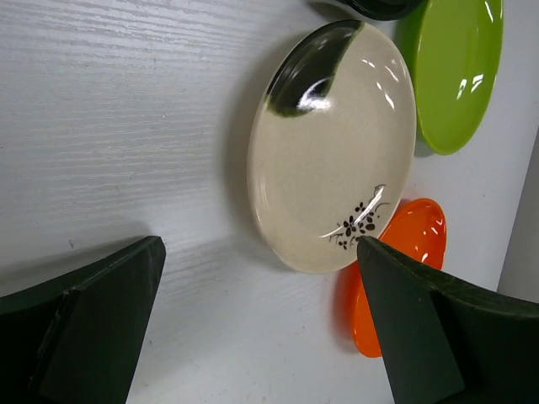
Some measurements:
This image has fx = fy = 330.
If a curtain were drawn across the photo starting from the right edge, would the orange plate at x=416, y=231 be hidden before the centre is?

Yes.

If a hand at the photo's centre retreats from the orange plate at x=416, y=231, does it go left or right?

Left.

